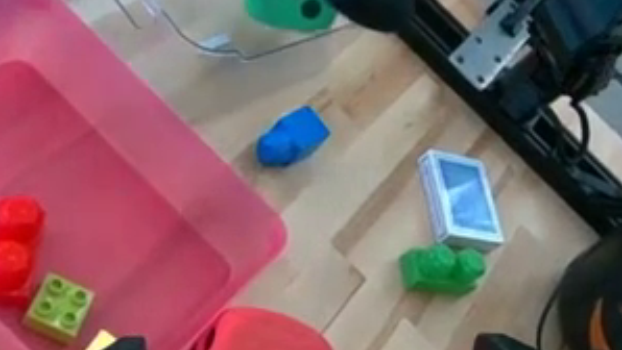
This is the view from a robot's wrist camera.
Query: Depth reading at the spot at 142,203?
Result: The spot at 142,203 sits about 0.488 m away.
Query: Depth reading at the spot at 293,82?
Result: The spot at 293,82 sits about 0.638 m away.
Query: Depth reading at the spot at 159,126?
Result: The spot at 159,126 sits about 0.467 m away.
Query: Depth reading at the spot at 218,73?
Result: The spot at 218,73 sits about 0.597 m away.
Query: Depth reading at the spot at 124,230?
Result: The spot at 124,230 sits about 0.469 m away.
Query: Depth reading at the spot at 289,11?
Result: The spot at 289,11 sits about 0.576 m away.
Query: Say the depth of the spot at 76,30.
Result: The spot at 76,30 sits about 0.464 m away.
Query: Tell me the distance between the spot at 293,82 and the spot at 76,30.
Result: They're about 0.227 m apart.
